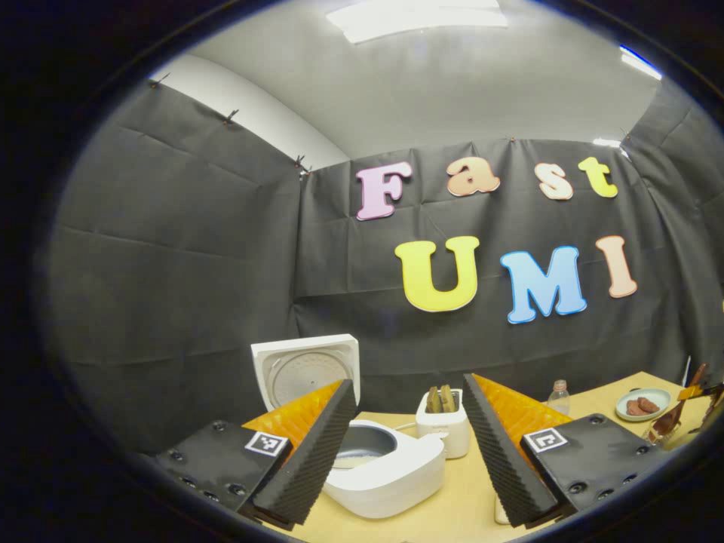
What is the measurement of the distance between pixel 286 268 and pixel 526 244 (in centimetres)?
113.7

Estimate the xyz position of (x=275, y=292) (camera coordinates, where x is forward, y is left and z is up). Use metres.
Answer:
(1.112, 0.422, -0.110)

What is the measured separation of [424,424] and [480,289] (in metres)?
0.627

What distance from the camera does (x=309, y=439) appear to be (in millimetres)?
78

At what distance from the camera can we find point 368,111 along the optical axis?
2166 millimetres

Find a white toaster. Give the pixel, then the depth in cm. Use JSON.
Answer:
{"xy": [440, 426], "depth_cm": 45.5}

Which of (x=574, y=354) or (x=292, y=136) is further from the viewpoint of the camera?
(x=292, y=136)

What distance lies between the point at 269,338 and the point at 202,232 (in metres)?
0.593

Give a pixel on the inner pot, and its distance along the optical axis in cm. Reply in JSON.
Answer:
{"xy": [365, 444], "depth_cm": 50.7}

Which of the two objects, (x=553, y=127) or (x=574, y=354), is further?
(x=553, y=127)

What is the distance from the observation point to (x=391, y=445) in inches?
17.55

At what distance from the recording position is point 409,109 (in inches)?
80.81

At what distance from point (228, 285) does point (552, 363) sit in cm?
136.5

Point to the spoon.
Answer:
(667, 418)

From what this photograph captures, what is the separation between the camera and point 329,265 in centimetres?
117.1

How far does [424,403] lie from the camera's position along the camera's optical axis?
57.9 cm

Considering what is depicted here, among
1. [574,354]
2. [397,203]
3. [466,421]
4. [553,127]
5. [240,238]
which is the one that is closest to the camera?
[466,421]

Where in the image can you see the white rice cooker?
[388,471]

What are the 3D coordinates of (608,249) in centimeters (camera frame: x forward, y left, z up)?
(60.6, -102.8, 12.0)

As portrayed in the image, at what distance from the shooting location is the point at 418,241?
1011 mm

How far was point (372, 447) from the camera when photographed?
498 mm
